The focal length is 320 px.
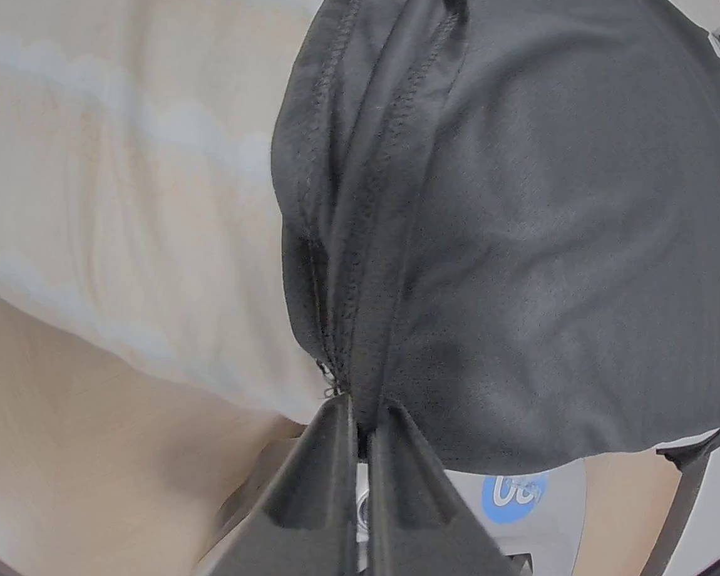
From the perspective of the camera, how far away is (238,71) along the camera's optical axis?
0.313ft

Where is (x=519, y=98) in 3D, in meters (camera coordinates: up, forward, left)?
(0.082, 0.120, -0.073)

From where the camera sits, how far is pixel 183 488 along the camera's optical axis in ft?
1.551

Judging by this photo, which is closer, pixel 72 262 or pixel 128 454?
pixel 72 262

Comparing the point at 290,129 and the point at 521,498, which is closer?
the point at 290,129

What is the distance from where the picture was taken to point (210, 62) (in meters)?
0.092

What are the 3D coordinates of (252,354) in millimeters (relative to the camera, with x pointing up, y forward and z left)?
(-23, 106, 36)

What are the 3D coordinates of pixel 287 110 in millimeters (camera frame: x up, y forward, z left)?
(60, 99, 25)

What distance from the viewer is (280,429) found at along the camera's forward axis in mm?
523

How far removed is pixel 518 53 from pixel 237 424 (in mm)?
582

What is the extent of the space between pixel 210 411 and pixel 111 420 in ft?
0.567

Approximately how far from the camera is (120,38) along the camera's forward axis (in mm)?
81

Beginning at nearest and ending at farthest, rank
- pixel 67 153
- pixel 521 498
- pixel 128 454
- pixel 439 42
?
1. pixel 67 153
2. pixel 439 42
3. pixel 521 498
4. pixel 128 454

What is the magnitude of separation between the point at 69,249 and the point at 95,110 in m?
0.049

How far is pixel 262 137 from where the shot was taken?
98 mm

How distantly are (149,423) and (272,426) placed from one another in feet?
0.666

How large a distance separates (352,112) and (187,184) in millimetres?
62

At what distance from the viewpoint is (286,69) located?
0.328 ft

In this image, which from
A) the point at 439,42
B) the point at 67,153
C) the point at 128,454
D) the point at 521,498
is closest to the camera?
the point at 67,153

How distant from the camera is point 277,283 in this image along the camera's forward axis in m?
0.102

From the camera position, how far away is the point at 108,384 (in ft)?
1.466

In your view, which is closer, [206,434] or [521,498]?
[521,498]

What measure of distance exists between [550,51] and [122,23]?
7.84 inches
